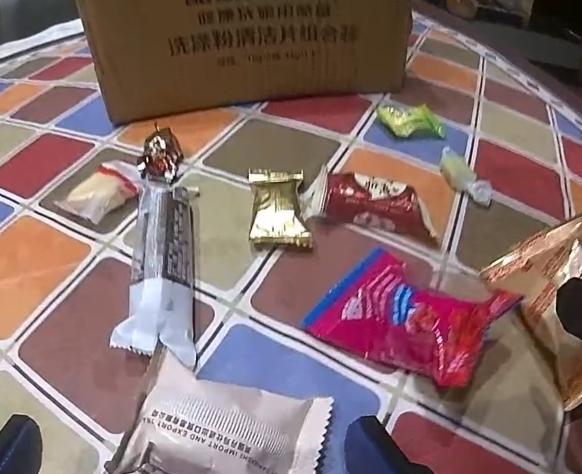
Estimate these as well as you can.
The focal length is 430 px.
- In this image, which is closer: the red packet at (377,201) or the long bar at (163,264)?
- the long bar
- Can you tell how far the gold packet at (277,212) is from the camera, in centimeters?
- around 20.6 centimeters
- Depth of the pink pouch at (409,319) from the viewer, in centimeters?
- around 14.0 centimeters
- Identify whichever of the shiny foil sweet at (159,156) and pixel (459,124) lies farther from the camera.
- pixel (459,124)
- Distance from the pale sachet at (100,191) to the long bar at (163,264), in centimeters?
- around 7.4 centimeters
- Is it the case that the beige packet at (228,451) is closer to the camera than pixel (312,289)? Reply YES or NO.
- YES
